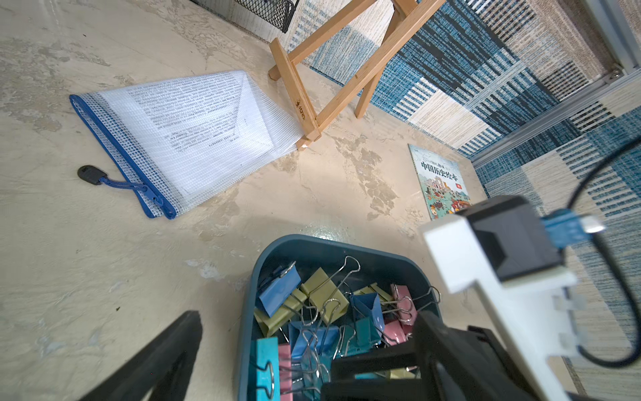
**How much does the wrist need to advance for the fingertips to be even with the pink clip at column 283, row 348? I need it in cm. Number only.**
6.5

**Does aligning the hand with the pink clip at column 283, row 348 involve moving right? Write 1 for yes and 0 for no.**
0

